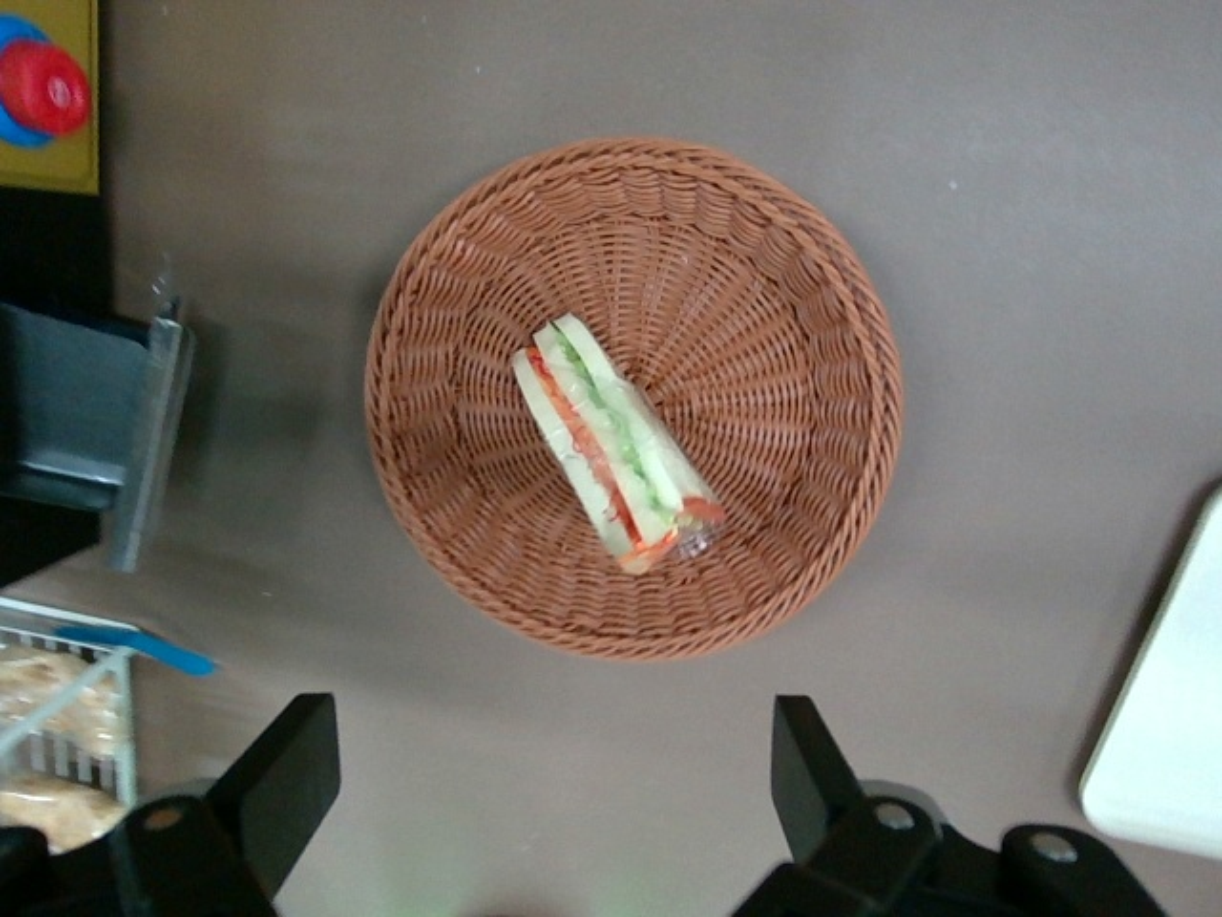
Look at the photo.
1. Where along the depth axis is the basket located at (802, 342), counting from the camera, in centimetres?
about 42.3 cm
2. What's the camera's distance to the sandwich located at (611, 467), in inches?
about 14.1 in
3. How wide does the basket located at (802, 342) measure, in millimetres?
about 291 mm
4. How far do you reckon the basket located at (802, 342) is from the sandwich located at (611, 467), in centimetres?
about 14.5 cm
